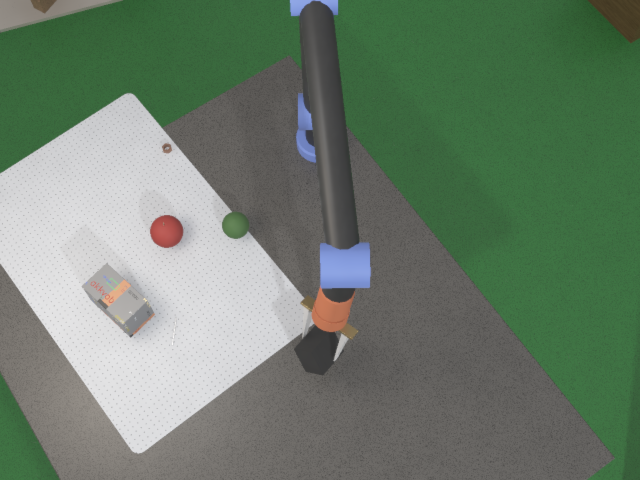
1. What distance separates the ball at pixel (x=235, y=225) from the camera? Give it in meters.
roughly 1.91 m
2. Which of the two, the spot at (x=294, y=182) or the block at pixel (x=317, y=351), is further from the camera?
the spot at (x=294, y=182)
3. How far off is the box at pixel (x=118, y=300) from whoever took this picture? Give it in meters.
roughly 1.82 m
